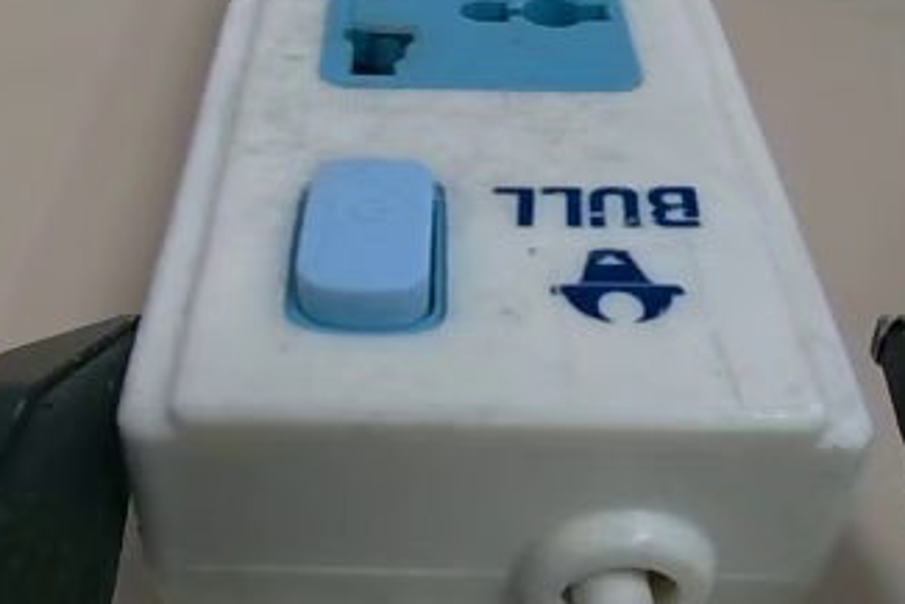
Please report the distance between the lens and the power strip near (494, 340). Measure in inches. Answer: ~3.3 in
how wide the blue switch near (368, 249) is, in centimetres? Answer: ~1.1 cm
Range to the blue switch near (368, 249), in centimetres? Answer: ~8.6 cm
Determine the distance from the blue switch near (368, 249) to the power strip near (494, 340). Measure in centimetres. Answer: ~1.2 cm
